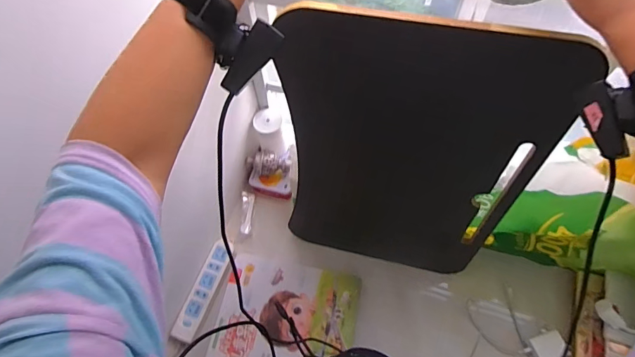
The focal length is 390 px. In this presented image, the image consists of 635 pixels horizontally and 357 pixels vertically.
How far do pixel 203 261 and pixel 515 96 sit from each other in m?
0.70

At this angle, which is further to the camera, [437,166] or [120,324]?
[437,166]

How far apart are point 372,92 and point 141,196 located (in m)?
0.42

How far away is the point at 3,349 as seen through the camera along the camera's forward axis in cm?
20.0

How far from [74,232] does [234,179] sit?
0.71 metres

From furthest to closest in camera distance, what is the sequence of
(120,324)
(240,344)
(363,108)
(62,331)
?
(240,344)
(363,108)
(120,324)
(62,331)

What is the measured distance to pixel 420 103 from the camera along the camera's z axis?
624 mm

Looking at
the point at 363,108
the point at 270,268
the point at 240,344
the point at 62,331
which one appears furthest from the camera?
the point at 270,268

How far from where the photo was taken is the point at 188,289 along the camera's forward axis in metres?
0.88

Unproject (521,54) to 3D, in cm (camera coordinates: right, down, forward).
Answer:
(27.5, -16.8, 54.5)

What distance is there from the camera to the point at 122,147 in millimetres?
290

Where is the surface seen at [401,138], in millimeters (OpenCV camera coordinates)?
(137, -66, 652)

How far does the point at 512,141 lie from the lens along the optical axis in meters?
0.59

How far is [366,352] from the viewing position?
639mm

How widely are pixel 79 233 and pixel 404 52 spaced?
0.49 metres

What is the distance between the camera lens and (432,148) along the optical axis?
0.65 meters

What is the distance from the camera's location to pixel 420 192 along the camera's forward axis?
681mm

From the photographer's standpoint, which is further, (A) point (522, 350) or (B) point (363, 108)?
(A) point (522, 350)

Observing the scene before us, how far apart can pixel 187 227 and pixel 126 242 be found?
627 mm

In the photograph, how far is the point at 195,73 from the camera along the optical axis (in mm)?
322

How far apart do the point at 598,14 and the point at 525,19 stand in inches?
13.65

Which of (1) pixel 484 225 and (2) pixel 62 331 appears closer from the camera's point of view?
(2) pixel 62 331

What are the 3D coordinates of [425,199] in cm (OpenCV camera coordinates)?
(18.6, 3.6, 68.6)
